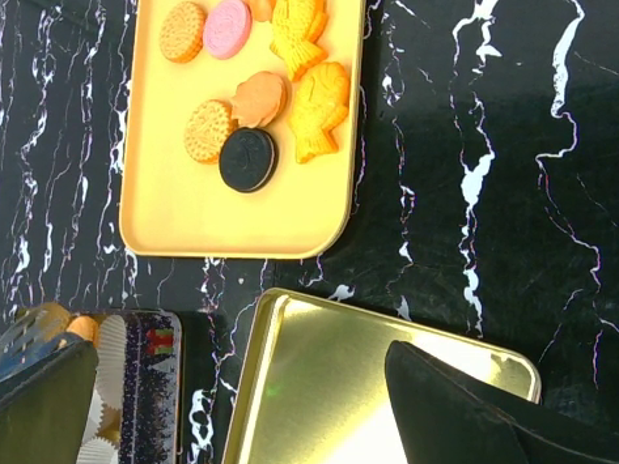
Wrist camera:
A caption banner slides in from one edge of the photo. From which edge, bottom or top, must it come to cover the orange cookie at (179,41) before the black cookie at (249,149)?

Top

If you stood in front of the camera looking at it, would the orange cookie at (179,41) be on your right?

Yes

